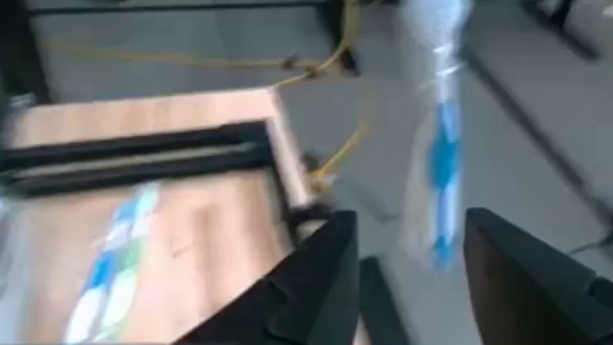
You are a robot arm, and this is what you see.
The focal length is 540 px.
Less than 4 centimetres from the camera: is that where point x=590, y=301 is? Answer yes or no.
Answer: No.
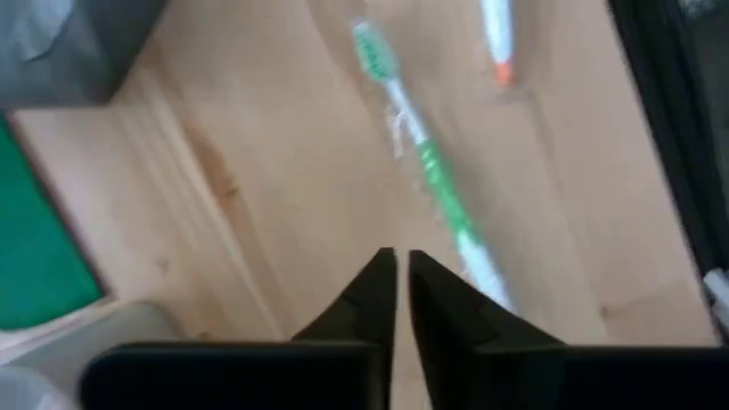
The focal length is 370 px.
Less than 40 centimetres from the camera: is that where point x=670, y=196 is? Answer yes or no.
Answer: Yes.
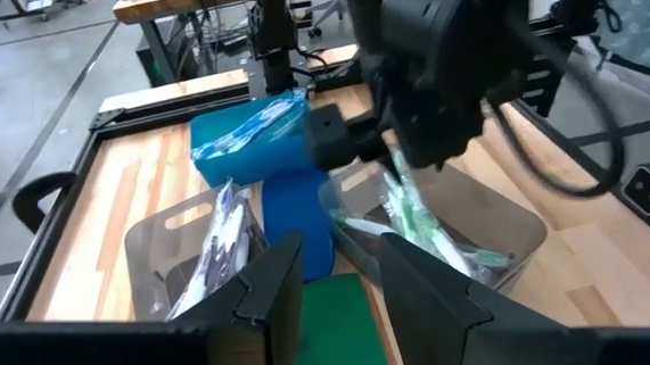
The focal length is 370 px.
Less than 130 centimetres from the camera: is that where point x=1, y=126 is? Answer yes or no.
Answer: No.
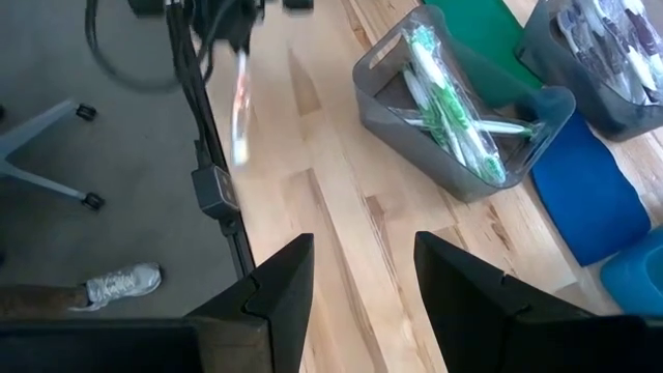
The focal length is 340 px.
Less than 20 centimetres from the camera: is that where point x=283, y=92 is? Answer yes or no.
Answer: No.
